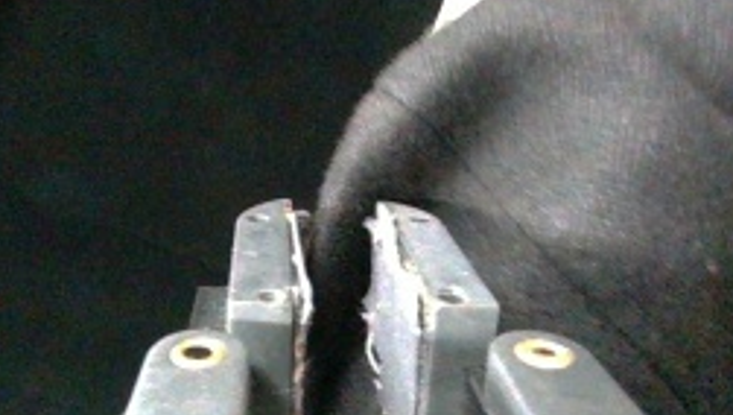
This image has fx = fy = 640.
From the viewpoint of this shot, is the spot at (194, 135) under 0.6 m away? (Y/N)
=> N.
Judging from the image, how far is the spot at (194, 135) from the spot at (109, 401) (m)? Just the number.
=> 0.6
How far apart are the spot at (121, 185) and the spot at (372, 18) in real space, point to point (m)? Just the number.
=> 0.6
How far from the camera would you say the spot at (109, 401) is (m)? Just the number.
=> 1.2
